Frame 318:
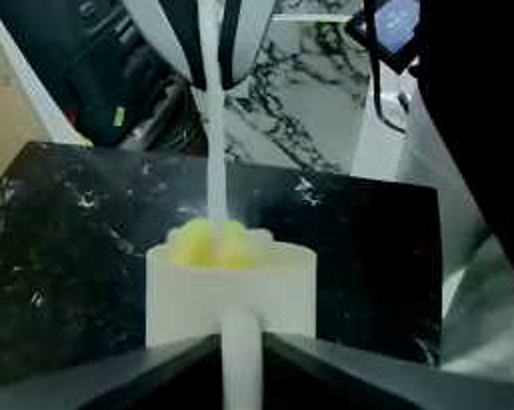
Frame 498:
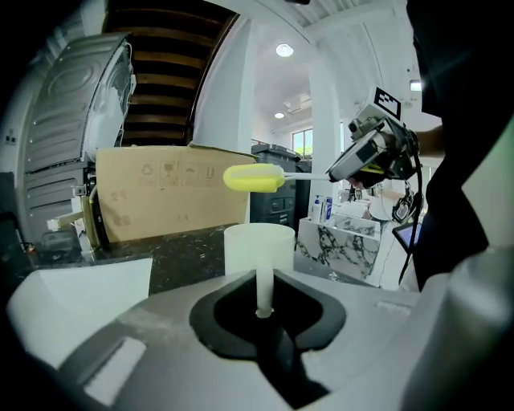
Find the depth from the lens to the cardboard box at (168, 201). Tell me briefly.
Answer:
30.3 cm or so.
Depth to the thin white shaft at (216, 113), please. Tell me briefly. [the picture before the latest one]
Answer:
Somewhere near 15.4 cm.
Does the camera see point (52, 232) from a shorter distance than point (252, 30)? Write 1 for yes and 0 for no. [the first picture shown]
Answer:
0
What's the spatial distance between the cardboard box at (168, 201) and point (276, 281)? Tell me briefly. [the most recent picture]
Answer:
My estimate is 36.0 cm.
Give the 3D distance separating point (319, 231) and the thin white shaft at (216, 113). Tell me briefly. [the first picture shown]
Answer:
Roughly 13.0 cm in a straight line.
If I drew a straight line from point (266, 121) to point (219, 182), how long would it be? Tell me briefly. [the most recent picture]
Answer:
Approximately 438.8 cm.
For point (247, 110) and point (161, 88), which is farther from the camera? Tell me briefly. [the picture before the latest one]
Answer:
Point (161, 88) lies farther out.
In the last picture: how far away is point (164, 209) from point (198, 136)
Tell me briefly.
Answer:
About 161.4 cm, straight-line.
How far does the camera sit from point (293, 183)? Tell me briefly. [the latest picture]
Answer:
It's 114.7 cm away.
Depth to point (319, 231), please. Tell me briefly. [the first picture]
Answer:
That's 23.9 cm.
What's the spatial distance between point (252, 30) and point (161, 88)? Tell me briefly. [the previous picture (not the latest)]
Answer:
Just about 106.7 cm.
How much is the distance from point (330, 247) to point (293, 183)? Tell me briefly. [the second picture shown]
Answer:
72.4 cm or so.
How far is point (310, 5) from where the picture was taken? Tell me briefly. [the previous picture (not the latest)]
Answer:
Maybe 85.0 cm.
